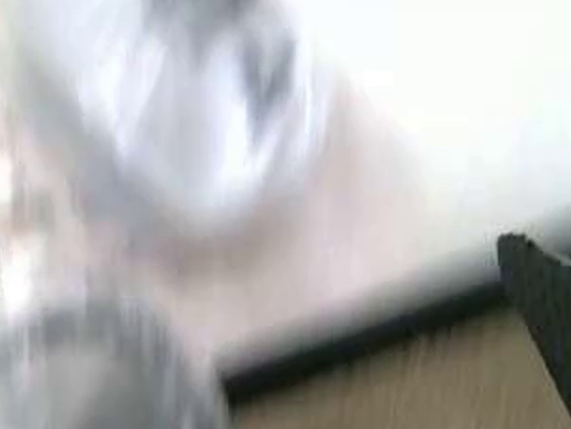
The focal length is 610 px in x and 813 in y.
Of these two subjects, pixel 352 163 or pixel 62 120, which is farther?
pixel 352 163

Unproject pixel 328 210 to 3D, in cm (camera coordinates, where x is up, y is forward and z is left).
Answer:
(0.2, 44.3, -2.8)

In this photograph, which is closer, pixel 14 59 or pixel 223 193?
pixel 14 59

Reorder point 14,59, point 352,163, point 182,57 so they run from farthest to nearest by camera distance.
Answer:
1. point 352,163
2. point 182,57
3. point 14,59

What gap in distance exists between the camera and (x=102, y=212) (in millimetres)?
344

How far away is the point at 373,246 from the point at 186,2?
199 mm

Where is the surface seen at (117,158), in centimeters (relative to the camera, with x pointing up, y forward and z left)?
(2.4, 33.0, 9.5)

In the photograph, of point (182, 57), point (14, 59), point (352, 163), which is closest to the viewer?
point (14, 59)

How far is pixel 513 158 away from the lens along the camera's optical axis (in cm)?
43.8

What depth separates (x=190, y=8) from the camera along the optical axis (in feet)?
1.124

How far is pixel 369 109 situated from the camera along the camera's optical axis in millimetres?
411

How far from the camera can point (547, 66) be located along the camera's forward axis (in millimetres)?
411

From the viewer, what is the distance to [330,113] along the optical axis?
0.410 metres

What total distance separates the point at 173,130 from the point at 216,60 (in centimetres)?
4.0

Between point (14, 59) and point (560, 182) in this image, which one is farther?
point (560, 182)

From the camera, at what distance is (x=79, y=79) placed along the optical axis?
308 millimetres

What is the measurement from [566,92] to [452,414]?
0.742 feet

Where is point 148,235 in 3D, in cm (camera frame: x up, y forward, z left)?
(-0.9, 35.5, 8.2)

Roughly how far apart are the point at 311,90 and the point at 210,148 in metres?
0.077

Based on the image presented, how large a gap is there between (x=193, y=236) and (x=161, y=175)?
0.036 metres

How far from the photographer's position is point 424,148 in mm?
428

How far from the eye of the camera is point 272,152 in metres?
0.381
